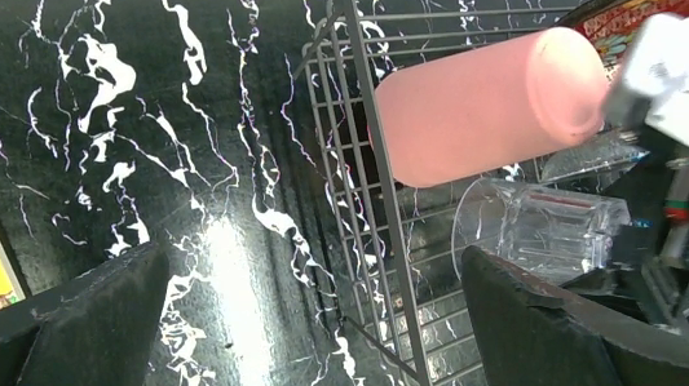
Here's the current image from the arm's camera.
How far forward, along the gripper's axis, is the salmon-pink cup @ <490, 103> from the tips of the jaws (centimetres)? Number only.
12.0
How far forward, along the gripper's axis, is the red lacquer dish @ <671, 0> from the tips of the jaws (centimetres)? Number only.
24.9
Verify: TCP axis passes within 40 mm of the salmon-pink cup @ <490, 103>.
no
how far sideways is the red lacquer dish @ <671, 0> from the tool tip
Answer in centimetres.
24.4 right
